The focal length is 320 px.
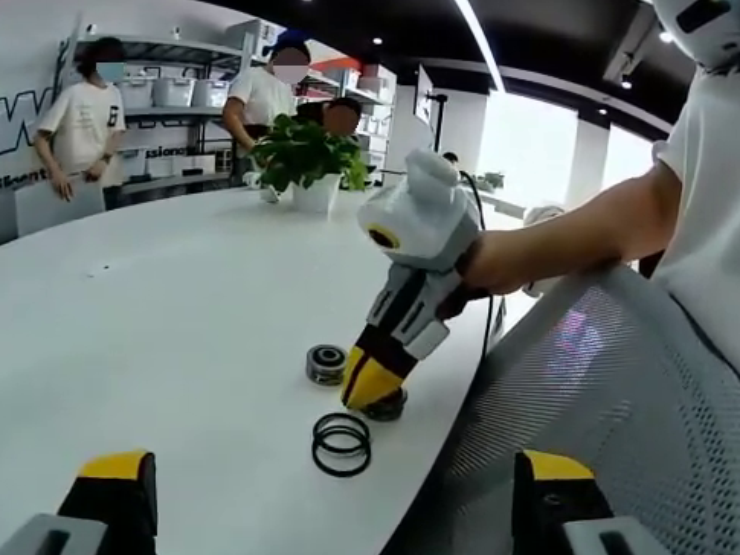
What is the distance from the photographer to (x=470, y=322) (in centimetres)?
45.2

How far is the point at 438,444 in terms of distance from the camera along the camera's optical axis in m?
0.24

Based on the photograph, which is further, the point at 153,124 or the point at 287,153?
the point at 153,124

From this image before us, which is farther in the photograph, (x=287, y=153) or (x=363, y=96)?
(x=363, y=96)

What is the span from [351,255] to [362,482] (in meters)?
0.49

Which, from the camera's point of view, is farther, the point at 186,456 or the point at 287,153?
the point at 287,153

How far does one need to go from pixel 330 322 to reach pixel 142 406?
0.782ft

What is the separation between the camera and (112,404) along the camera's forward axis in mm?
197

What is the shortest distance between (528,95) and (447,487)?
6274 mm

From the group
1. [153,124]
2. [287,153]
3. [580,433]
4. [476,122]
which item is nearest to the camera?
[580,433]

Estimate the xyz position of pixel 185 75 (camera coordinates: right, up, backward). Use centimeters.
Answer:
(-162.2, 192.6, -217.2)

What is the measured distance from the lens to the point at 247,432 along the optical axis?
0.21 m

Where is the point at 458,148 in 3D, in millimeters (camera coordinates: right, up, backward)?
(1625, 2363, -5400)

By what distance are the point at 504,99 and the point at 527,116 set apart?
1.662ft

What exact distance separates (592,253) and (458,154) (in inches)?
227.69

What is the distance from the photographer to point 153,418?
200 millimetres

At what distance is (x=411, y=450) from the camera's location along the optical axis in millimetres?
227

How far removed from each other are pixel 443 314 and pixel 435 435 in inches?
4.20

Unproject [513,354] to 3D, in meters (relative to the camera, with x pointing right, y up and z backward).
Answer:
(0.165, -0.084, -0.334)

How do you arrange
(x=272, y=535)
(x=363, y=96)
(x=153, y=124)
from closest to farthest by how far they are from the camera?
(x=272, y=535)
(x=153, y=124)
(x=363, y=96)

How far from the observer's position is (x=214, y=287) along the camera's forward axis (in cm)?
43.0

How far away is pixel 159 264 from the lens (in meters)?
0.47

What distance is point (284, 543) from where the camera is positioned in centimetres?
13.8
